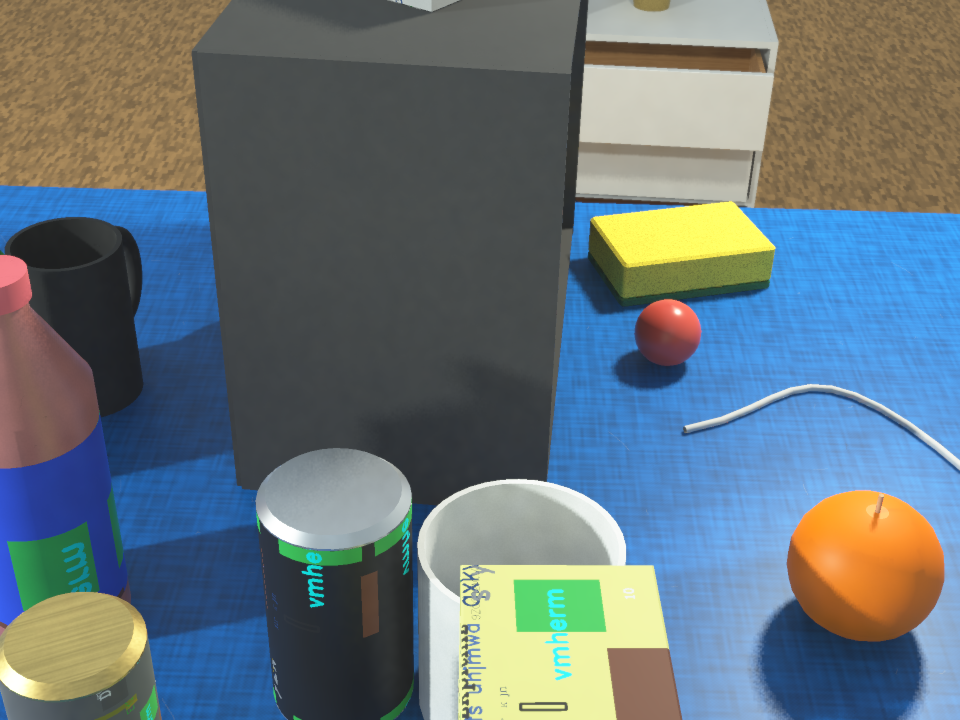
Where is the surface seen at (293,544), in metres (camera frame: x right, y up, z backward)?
(-0.076, -0.075, -0.543)

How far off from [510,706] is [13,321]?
29.4cm

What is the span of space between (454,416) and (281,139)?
17.6 centimetres

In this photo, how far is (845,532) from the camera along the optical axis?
63.6cm

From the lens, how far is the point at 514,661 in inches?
16.29

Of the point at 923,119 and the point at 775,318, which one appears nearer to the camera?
the point at 775,318

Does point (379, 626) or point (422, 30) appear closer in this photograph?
point (379, 626)

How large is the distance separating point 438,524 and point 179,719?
5.97 inches

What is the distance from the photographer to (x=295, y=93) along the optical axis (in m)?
0.619

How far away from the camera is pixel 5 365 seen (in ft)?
1.866

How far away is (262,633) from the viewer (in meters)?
0.663

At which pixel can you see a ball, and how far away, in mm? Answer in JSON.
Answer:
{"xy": [667, 332], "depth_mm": 840}

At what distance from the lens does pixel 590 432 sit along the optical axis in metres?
0.806

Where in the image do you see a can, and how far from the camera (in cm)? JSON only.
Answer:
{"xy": [338, 585], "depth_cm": 55.2}

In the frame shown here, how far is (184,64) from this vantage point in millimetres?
3815

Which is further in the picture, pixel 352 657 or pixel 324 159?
pixel 324 159

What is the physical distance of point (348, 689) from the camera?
0.586 m

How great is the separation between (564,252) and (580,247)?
2.2cm

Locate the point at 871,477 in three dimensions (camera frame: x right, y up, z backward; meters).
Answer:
(0.227, -0.068, -0.775)
